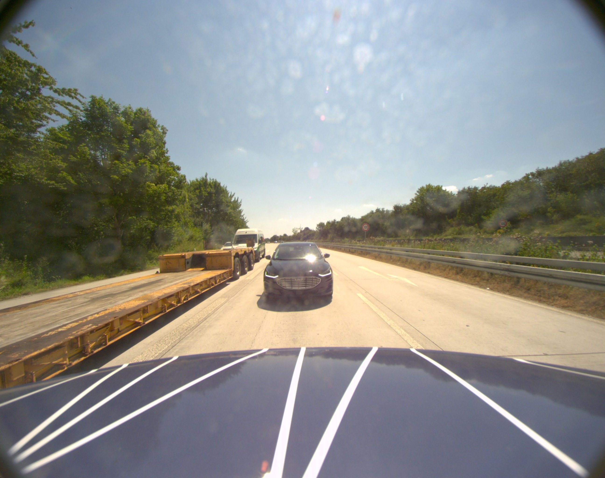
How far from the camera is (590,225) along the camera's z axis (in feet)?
51.3

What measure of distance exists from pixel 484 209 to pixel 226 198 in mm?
37103

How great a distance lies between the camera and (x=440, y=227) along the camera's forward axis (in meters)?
33.5

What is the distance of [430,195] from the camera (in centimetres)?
3569

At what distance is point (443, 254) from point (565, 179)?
23.2 m

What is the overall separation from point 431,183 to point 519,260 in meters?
36.7

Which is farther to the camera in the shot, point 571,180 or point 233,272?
point 571,180

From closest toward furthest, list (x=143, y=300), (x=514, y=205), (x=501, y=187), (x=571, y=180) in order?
(x=143, y=300)
(x=571, y=180)
(x=514, y=205)
(x=501, y=187)

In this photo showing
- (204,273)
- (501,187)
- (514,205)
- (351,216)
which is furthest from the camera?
(351,216)

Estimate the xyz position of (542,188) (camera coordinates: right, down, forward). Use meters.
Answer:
(23.65, -5.20, 21.01)

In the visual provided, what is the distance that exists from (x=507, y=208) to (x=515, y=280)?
78.7ft

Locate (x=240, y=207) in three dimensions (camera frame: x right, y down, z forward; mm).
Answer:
(-12664, -6725, 42524)

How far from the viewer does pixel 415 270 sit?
9.88 metres

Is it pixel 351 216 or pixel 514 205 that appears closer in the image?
pixel 514 205

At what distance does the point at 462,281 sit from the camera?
7.16 metres

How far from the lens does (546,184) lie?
19487 mm

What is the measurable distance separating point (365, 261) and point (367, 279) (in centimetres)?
662

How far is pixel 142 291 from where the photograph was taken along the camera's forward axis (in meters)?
5.34

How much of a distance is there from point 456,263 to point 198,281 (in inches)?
349

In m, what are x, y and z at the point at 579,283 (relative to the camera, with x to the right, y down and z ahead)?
(5.57, 0.84, 4.29)

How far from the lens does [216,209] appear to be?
36644 millimetres

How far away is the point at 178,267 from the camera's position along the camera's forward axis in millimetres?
7823

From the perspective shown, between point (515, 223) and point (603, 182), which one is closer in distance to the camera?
point (603, 182)
